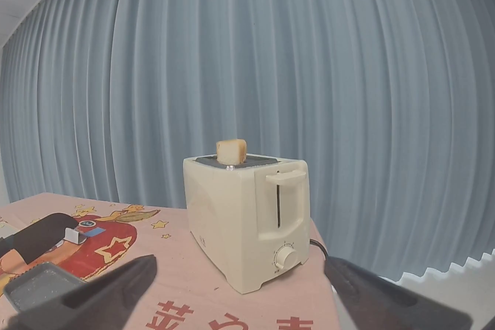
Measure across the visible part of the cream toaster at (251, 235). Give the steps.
True span ~ 20.2 cm
Opposite edges: (242, 140), (257, 289)
Span in the image = sqrt((257 - 242)**2 + (289 - 140)**2) = 150 px
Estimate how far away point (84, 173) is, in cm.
122.5
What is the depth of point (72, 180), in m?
1.287
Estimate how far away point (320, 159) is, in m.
0.878
